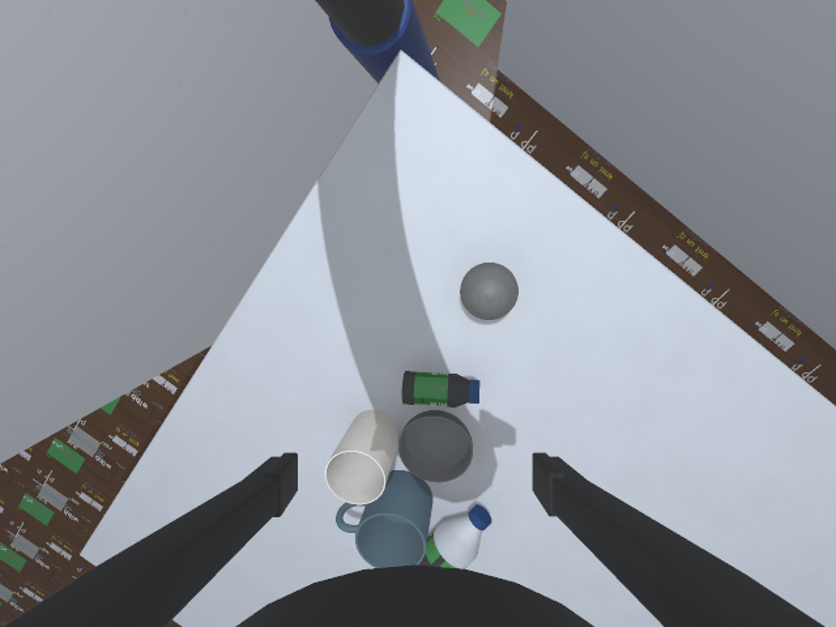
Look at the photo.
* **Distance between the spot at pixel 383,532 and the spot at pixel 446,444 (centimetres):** 15.9
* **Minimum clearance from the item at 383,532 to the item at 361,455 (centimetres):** 2.8
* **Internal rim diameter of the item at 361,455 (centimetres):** 7.0
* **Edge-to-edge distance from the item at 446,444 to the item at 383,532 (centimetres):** 1.7
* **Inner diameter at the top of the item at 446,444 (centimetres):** 9.5
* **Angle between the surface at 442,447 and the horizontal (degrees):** 0
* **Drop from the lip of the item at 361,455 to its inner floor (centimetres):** 9.8
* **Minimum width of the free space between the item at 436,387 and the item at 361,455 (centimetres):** 4.1
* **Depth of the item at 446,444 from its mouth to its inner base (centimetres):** 2.3
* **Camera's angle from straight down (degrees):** 17
